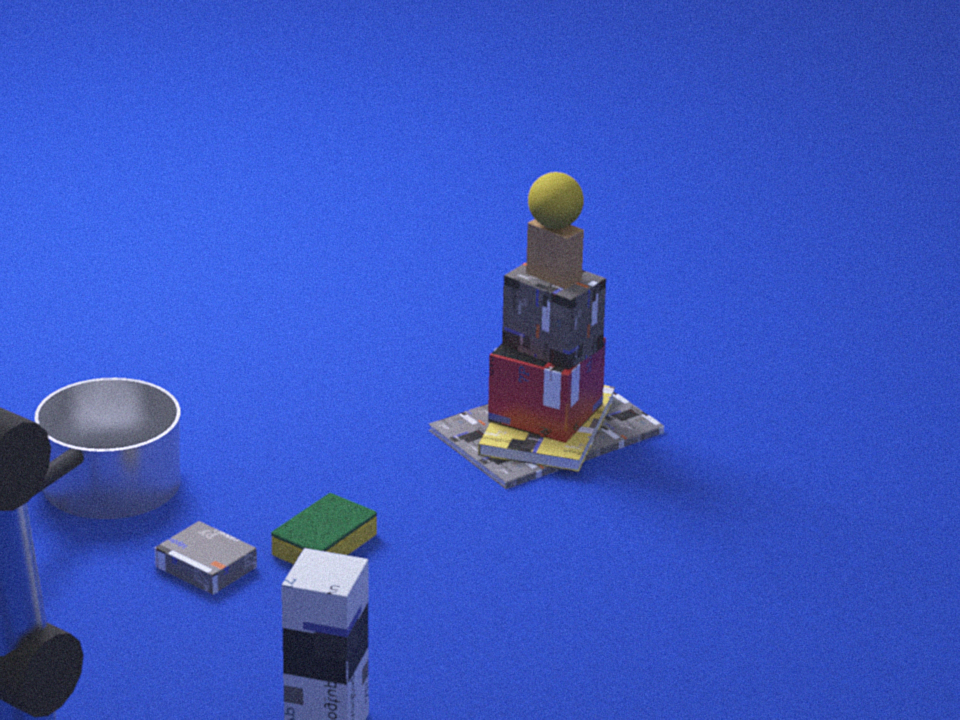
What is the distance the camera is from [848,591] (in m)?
3.231

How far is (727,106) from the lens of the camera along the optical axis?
4.398 metres

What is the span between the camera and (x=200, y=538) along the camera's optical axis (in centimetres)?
325.4

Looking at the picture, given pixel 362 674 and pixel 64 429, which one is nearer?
pixel 362 674

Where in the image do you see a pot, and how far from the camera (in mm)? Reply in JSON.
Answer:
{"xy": [111, 426], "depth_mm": 3462}

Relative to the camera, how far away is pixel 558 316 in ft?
11.125

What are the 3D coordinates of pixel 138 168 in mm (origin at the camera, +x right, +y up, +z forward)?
(-500, 280, 4168)

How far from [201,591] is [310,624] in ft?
1.155

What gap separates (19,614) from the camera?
270.3 centimetres

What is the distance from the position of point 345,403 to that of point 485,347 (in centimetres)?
23.2

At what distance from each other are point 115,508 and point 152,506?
0.047m

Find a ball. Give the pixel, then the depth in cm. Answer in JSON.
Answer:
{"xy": [555, 200], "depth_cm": 333.4}

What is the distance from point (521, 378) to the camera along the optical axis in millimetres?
3441

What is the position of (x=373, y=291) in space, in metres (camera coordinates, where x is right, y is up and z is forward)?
(-0.144, 0.093, 3.845)

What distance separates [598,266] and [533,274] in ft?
1.689

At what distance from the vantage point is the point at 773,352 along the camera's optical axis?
3.716 metres

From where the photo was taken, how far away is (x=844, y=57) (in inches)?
180.08

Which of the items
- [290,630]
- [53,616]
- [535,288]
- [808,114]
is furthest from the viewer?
[808,114]

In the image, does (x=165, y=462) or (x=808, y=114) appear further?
(x=808, y=114)
